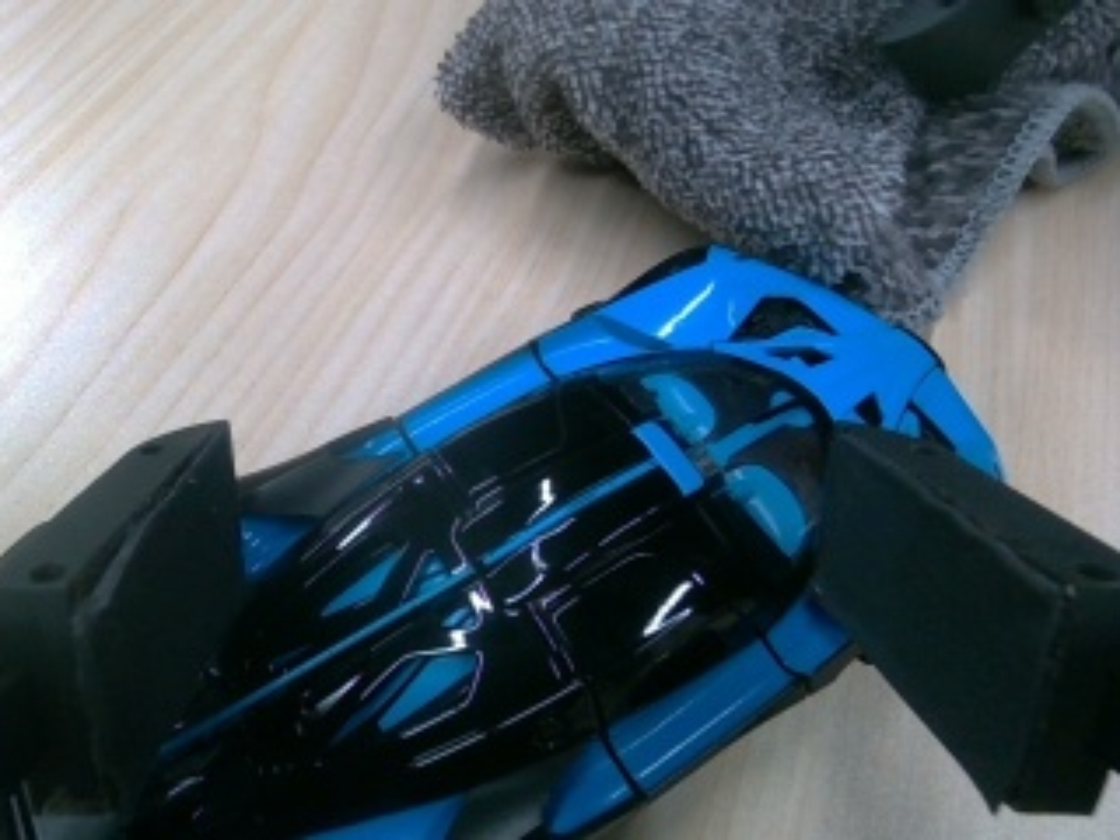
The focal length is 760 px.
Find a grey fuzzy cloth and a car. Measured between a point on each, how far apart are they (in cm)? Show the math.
Grey fuzzy cloth: at (740, 96), depth ~ 14.3 cm
Car: at (530, 621), depth ~ 8.3 cm
Offset in the image plane ~ 9.5 cm
Depth offset = 14.3 - 8.3 = 6.0 cm
Distance = sqrt(offset in the image plane**2 + depth offset**2) = sqrt(9.5**2 + 6.0**2) = 11.2 cm
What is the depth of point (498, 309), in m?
0.157
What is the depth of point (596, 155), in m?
0.168
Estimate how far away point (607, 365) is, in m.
0.105
